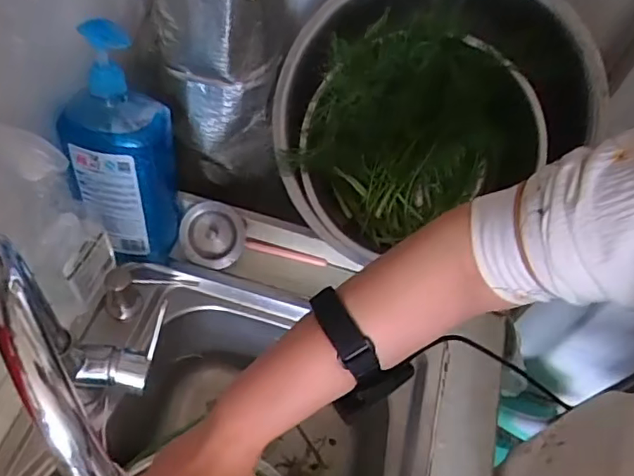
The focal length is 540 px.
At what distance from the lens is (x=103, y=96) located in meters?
0.517

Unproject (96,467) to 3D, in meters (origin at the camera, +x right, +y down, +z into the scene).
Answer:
(-0.120, 0.125, 0.290)

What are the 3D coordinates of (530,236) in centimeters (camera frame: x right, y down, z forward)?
(13.4, -0.1, 34.9)

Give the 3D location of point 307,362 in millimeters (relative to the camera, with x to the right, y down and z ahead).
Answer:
(-8, 92, 399)

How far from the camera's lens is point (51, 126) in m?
0.542

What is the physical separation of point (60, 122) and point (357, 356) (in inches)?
15.11

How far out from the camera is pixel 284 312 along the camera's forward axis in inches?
26.71

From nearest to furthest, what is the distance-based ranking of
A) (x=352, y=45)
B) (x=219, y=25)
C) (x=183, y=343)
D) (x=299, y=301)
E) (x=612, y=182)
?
1. (x=612, y=182)
2. (x=219, y=25)
3. (x=352, y=45)
4. (x=299, y=301)
5. (x=183, y=343)

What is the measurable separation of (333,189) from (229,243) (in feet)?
0.495

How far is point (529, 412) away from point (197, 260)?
0.875 metres

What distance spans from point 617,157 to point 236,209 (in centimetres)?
46.3

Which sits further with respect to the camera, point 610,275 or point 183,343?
point 183,343

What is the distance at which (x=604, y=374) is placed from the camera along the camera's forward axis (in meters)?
1.322

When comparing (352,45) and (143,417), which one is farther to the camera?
(143,417)

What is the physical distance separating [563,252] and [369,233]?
0.391 metres

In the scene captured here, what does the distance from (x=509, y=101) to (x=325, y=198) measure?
24.4cm

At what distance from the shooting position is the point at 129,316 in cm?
64.0

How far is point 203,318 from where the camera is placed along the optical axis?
0.686m

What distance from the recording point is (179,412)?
29.49 inches

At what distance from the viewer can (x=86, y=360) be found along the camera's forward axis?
52.8 centimetres

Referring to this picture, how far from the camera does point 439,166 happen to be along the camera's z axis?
703mm

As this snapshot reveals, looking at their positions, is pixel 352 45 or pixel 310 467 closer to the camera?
pixel 352 45

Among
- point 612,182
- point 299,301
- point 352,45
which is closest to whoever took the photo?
point 612,182
